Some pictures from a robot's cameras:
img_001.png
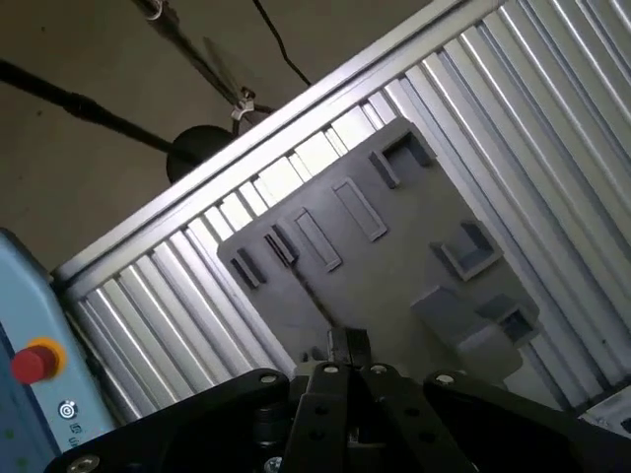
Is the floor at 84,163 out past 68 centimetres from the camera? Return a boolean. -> true
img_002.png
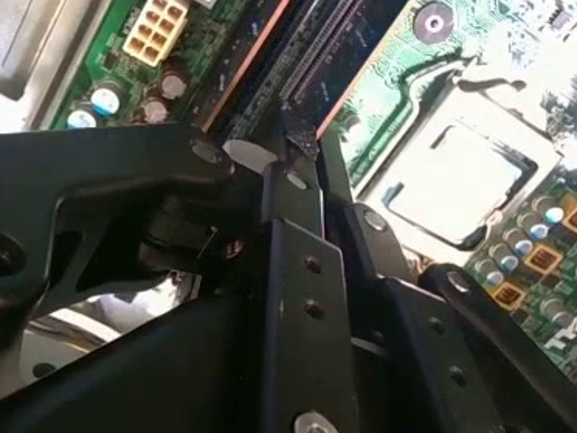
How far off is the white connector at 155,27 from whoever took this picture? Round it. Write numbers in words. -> sixteen centimetres
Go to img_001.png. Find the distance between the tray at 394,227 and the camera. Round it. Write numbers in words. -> thirty-four centimetres
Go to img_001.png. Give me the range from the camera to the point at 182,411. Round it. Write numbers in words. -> ten centimetres
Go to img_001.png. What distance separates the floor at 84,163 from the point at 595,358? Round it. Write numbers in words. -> one hundred twenty-five centimetres
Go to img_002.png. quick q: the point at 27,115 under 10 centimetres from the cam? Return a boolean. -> false
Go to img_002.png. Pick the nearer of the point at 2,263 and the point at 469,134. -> the point at 2,263
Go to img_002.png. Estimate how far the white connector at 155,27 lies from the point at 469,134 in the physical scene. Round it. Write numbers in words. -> ten centimetres
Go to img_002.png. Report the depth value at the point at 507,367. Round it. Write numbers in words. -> ten centimetres
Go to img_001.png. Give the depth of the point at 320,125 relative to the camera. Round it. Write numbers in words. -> thirty-four centimetres
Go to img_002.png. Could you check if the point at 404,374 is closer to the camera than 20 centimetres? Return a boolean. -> true
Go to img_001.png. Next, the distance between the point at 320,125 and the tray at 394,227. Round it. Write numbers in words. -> eleven centimetres
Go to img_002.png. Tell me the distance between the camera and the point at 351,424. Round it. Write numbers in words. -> seven centimetres
